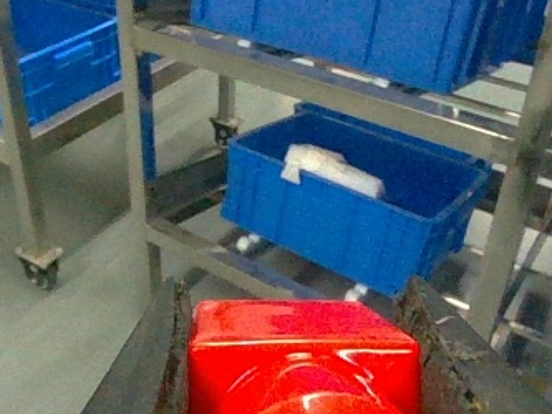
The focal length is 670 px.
closer to camera: the surface at (x=77, y=17) or the surface at (x=403, y=43)? Tell me briefly. The surface at (x=403, y=43), by the look of it.
closer to camera: the surface at (x=242, y=50) or the surface at (x=154, y=245)? Tell me briefly. The surface at (x=242, y=50), by the look of it.
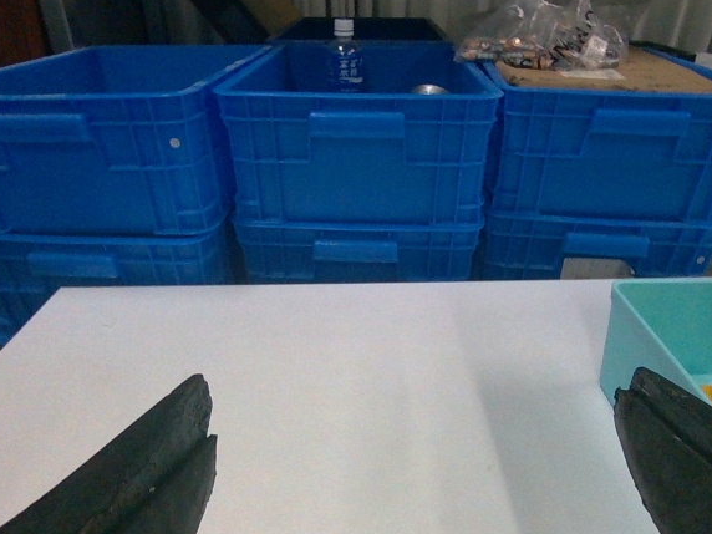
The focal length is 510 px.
closer to camera: the surface at (x=627, y=101) or the surface at (x=487, y=248)? Tell me briefly. The surface at (x=627, y=101), by the look of it.
closer to camera: the surface at (x=253, y=242) or the surface at (x=662, y=482)? Tell me briefly. The surface at (x=662, y=482), by the look of it.
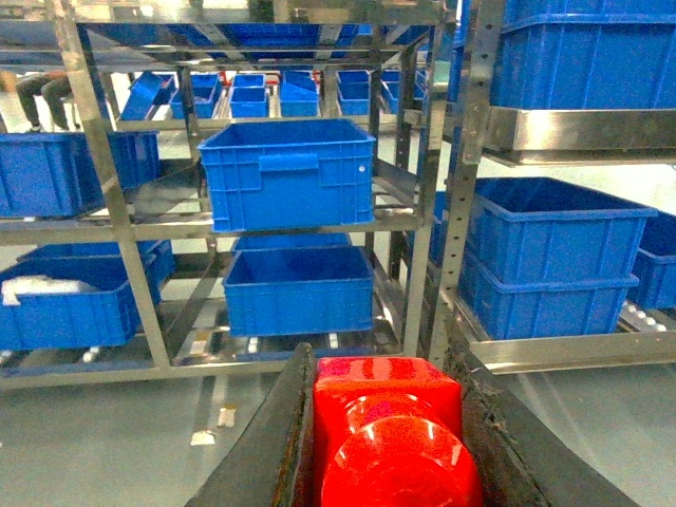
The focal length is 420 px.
closer to camera: the surface at (x=326, y=31) or the red block seen at (x=385, y=439)? Tell me briefly. The red block seen at (x=385, y=439), by the look of it.
closer to camera: the surface at (x=545, y=463) or the surface at (x=277, y=156)? Tell me briefly. The surface at (x=545, y=463), by the look of it.
